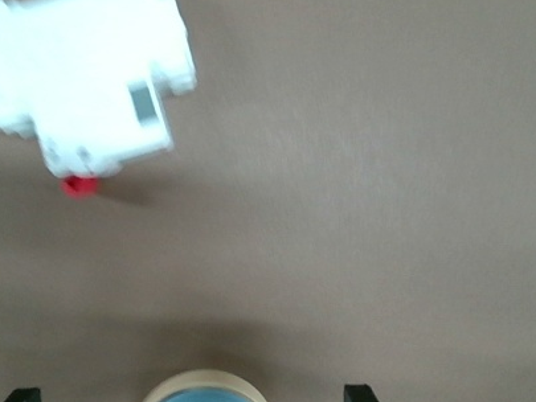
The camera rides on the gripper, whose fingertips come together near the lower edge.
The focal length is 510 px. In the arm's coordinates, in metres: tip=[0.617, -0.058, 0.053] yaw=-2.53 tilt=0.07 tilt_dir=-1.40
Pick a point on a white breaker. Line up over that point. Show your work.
White breaker: at (74, 65)
Spot straight below the gripper: (196, 340)
Offset right in the image ≈ -0.041 m
Offset up in the image ≈ 0.109 m
Image right, in the arm's axes = (cos(yaw), sin(yaw)) = (cos(-2.53), sin(-2.53)) = (-0.819, -0.574)
Image up, in the arm's axes = (-sin(yaw), cos(yaw)) = (0.574, -0.819)
Move = offset right * image right + offset up * image up = -0.041 * (-0.819, -0.574) + 0.109 * (0.574, -0.819) = (0.096, -0.066) m
Goal = tip + move = (0.617, -0.058) + (0.096, -0.066) = (0.713, -0.124) m
Length of the move = sqrt(0.096^2 + (-0.066)^2) = 0.116 m
Lined up before the move (within 0.02 m)? 0.116 >= 0.02, so no
